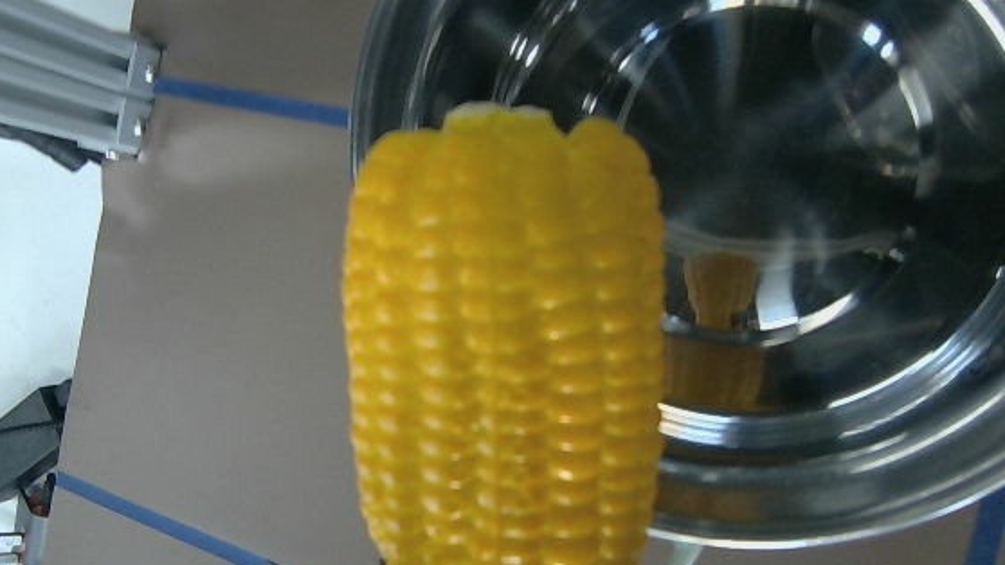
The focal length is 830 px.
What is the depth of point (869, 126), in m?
0.300
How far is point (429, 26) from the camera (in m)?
0.284
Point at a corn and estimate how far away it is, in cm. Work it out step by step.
Pixel: (507, 285)
Opposite edges: (353, 420), (658, 420)
Apparent size = 658 − 353 = 305 px
True size ≈ 4.6 cm
Depth = focal length × true size / apparent size = 830 × 4.6 / 305 = 12.5 cm
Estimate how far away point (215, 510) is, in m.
0.460
